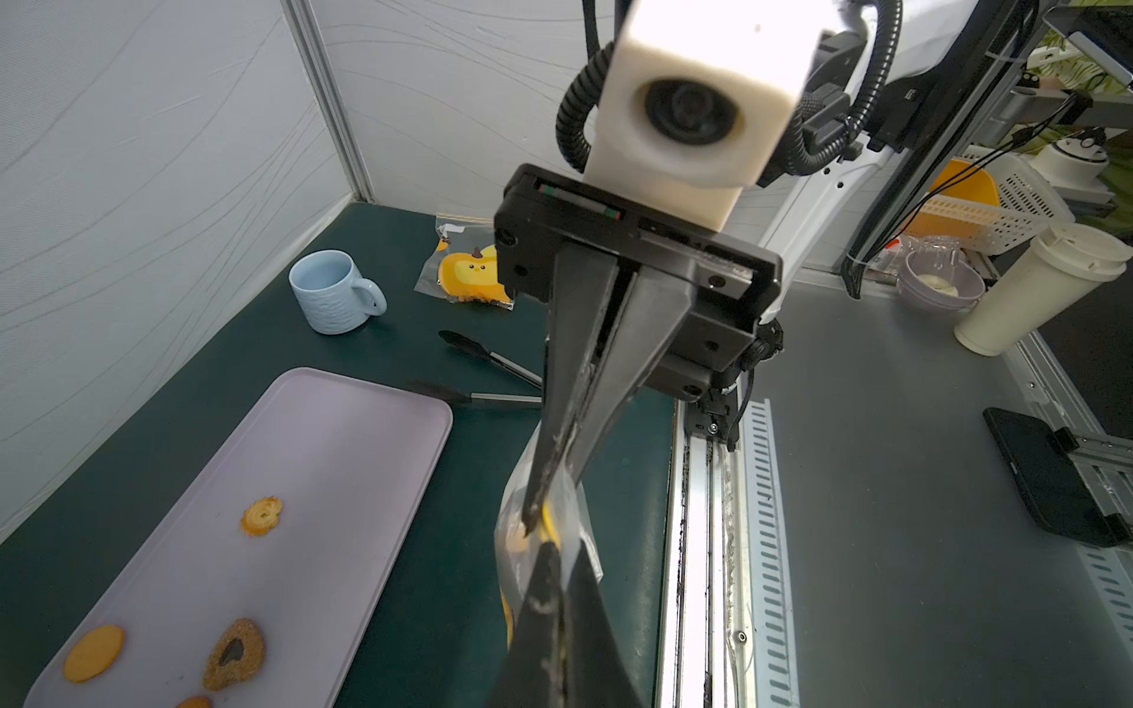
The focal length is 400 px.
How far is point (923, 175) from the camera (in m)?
0.565
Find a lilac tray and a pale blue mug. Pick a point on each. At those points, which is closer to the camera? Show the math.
Lilac tray: at (336, 443), depth ≈ 51.5 cm
Pale blue mug: at (340, 298), depth ≈ 59.3 cm
Comparison: 51.5 < 59.3
Answer: lilac tray
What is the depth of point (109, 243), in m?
0.492
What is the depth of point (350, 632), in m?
0.394
